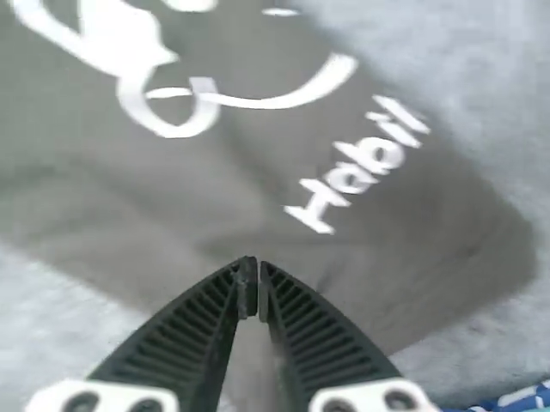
Please tell me the depth of the printed cloth at (258, 154) as seen from the camera. 15.5 cm
Please tell me the depth of pixel (458, 141) as seen from the camera. 15.2 cm
Please tell me the depth of pixel (275, 242) as seen from the camera. 17.2 cm
Please tell me the depth of pixel (17, 305) as seen from the camera. 18.9 cm
Please tell me the depth of pixel (205, 87) as seen from the camera. 14.4 cm
Please tell me the depth of pixel (532, 368) as seen from the camera. 20.3 cm
